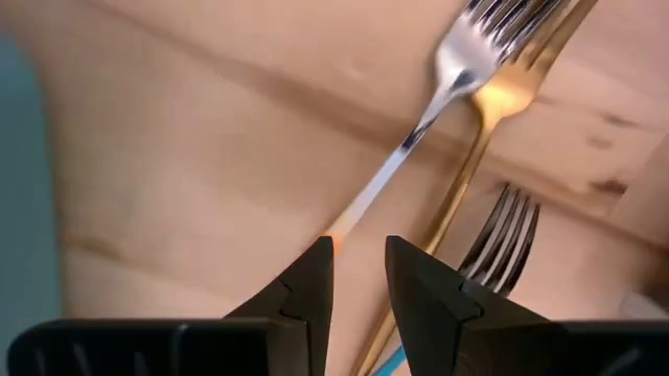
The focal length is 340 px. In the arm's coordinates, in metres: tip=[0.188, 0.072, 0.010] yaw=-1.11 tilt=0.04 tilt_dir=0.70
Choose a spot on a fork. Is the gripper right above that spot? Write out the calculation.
Fork: at (496, 259)
Where the gripper would land: (360, 215)
Error right in the picture ≈ 0.057 m
Error up in the picture ≈ -0.020 m
Picture right, in the arm's axes = (cos(yaw), sin(yaw)) = (cos(-1.11), sin(-1.11)) = (0.445, -0.896)
Picture up, in the arm's axes = (-sin(yaw), cos(yaw)) = (0.896, 0.445)
Move = error right × picture right + error up × picture up = 0.057 × (0.445, -0.896) + (-0.020) × (0.896, 0.445) = (0.007, -0.060) m
New position = tip + move = (0.188, 0.072) + (0.007, -0.060) = (0.195, 0.012) m
Length of the move = √(0.007² + (-0.060)²) = 0.060 m
Lined up (within 0.02 m)? 0.060 ≥ 0.02, so no
